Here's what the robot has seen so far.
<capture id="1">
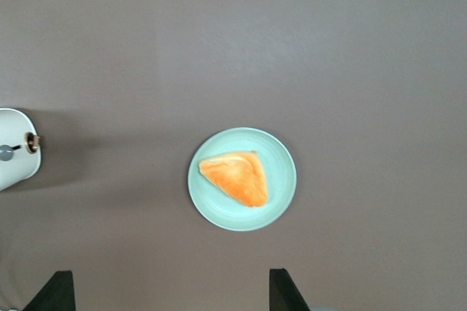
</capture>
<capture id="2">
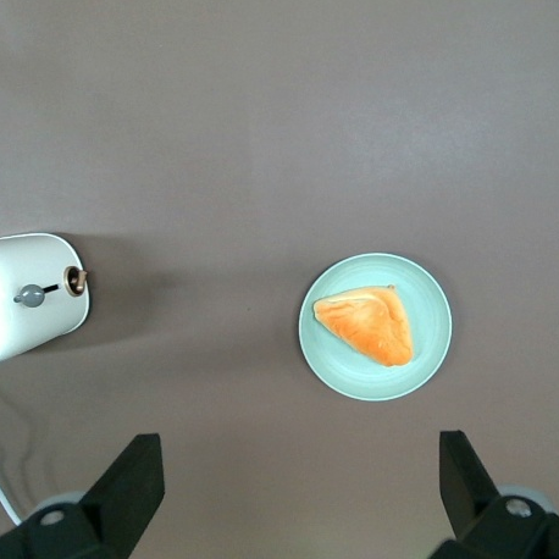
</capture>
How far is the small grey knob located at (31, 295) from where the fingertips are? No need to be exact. 45 centimeters.
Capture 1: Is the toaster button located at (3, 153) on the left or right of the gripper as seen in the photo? Left.
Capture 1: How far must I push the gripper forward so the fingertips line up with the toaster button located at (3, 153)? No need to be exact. 33 centimeters.
